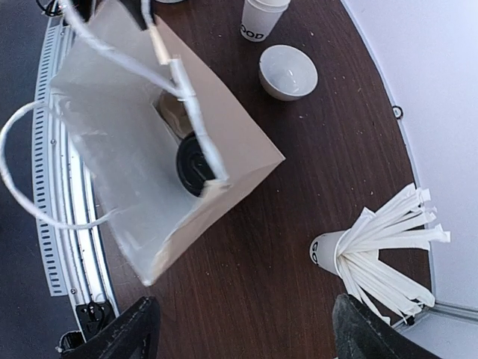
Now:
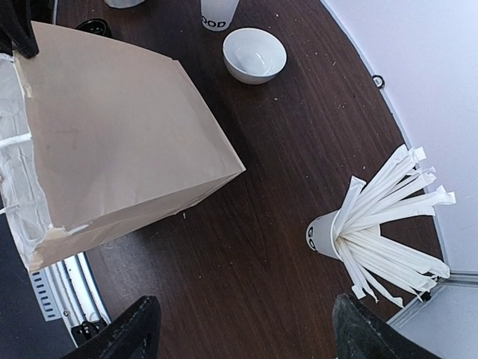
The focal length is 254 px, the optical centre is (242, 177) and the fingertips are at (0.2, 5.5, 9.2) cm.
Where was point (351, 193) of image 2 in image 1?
[360, 220]
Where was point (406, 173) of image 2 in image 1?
[411, 209]
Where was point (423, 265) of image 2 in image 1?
[412, 291]
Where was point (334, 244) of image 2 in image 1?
[336, 261]
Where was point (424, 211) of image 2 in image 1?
[421, 244]
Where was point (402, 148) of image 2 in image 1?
[411, 186]
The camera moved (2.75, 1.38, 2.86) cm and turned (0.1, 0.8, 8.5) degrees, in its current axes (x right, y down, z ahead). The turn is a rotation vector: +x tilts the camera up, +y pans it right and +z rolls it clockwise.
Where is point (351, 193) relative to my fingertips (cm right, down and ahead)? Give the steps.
In image 1: (360, 220)
Lens distortion: too large to triangulate
Depth by eye ~ 26.1 cm
Right of the camera ~ 12.0 cm
Down from the camera ~ 1.7 cm
Offset = (right, down, depth) - fingertips = (12.0, 1.7, 26.1) - (0.2, 5.5, 9.2) = (11.8, -3.8, 16.9) cm
Between the fingers? no
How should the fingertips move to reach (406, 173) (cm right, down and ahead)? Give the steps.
In image 1: (411, 209)
Lens distortion: too large to triangulate
Depth by eye ~ 24.5 cm
Right of the camera ~ 18.5 cm
Down from the camera ~ -0.5 cm
Offset = (right, down, depth) - fingertips = (18.5, -0.5, 24.5) - (0.2, 5.5, 9.2) = (18.3, -6.0, 15.3) cm
Between the fingers? no
